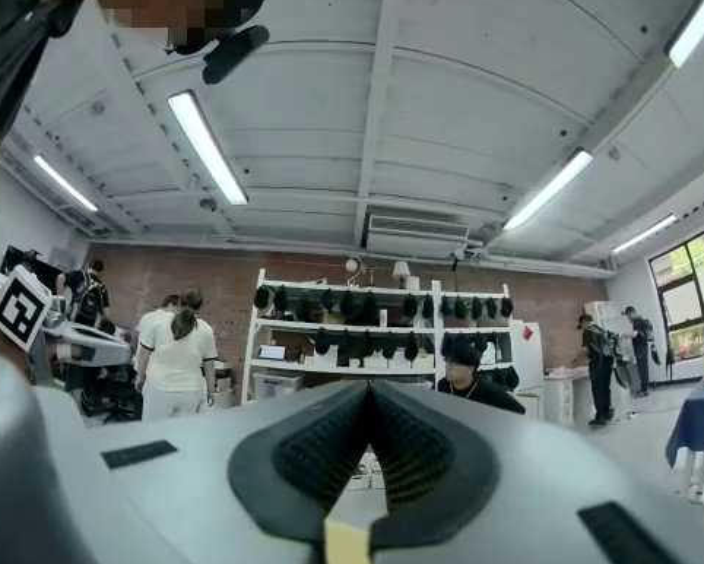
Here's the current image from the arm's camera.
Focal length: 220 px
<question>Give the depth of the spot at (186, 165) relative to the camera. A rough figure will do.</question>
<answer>84 inches</answer>
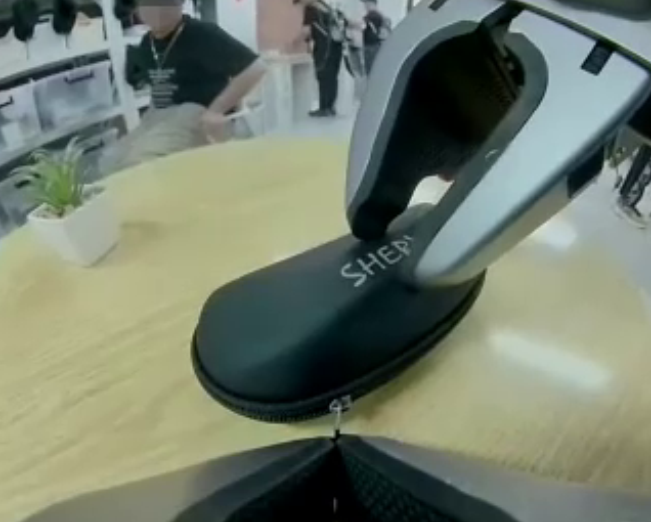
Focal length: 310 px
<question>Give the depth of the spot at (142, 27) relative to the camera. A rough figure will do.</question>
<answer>68 inches</answer>
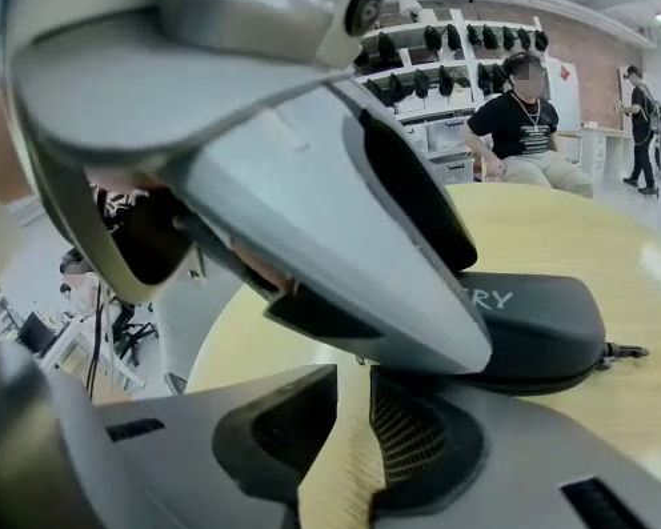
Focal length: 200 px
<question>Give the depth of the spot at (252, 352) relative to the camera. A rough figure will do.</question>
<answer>8 inches</answer>
